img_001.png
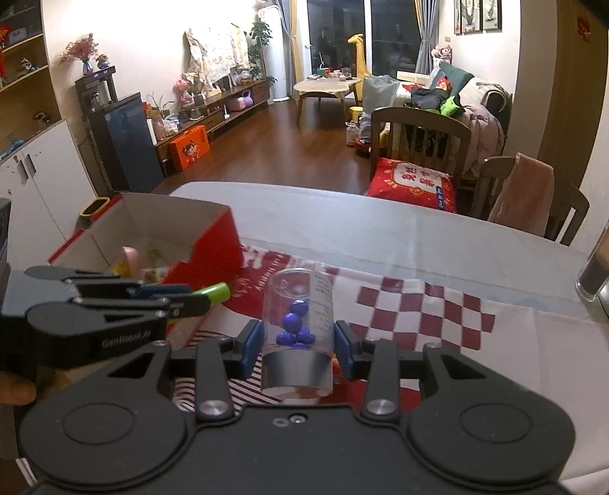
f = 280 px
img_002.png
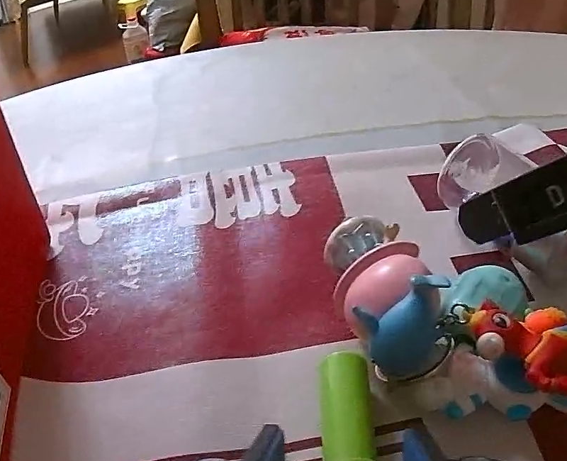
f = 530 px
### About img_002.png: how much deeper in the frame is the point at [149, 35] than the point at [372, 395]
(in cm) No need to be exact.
216 centimetres

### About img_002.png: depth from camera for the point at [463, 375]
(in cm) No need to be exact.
16 centimetres

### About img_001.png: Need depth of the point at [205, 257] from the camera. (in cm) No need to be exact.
36 centimetres

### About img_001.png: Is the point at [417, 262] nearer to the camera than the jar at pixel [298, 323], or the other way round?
the jar at pixel [298, 323]

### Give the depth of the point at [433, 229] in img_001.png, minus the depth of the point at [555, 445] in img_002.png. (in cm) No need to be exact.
34 centimetres

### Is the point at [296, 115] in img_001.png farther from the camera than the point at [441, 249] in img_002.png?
yes

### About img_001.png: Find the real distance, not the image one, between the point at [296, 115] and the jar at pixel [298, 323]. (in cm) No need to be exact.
395 centimetres

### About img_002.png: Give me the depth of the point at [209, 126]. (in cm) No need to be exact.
34 centimetres

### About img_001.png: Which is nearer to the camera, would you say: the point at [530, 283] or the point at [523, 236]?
the point at [530, 283]

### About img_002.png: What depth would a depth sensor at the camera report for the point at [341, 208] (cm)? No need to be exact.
26 centimetres

